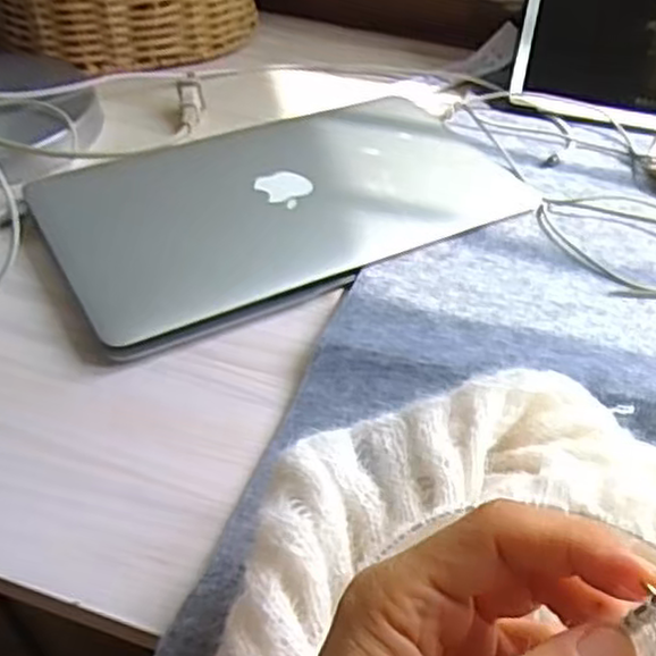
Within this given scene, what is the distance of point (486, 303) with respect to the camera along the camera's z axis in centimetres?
47.1

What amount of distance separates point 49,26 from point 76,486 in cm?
46.9

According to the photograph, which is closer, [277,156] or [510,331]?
[510,331]

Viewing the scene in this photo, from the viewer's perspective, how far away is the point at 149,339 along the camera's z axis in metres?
0.457

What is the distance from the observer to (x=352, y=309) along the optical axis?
46.5 cm

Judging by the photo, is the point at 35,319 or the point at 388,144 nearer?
the point at 35,319

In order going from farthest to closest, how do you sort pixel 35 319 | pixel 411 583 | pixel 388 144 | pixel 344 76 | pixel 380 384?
pixel 344 76, pixel 388 144, pixel 35 319, pixel 380 384, pixel 411 583

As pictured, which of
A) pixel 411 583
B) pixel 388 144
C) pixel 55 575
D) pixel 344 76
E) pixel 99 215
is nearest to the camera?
pixel 411 583

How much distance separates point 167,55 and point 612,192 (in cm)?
41.2

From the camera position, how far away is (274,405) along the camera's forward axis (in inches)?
16.58

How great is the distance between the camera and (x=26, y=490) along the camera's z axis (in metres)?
0.394

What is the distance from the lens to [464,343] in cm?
43.6

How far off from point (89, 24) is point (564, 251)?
1.474 feet

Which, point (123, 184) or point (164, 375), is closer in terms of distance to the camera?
point (164, 375)

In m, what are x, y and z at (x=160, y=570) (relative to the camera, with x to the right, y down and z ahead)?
(-0.074, 0.108, 0.352)

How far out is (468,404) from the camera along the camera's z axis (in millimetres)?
330

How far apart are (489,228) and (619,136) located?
18.4cm

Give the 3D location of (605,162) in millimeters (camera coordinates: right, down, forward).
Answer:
(213, -126, 597)

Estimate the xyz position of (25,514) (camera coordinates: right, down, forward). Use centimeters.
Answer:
(-14.2, 8.9, 38.6)

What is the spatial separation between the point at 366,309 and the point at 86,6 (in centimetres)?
40.7

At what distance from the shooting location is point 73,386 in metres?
0.435

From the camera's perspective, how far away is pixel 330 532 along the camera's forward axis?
298 millimetres

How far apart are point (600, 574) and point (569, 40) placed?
1.882 feet
